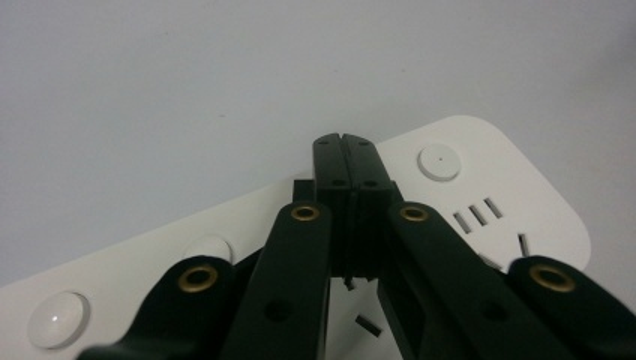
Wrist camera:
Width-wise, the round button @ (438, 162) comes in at 15 mm.
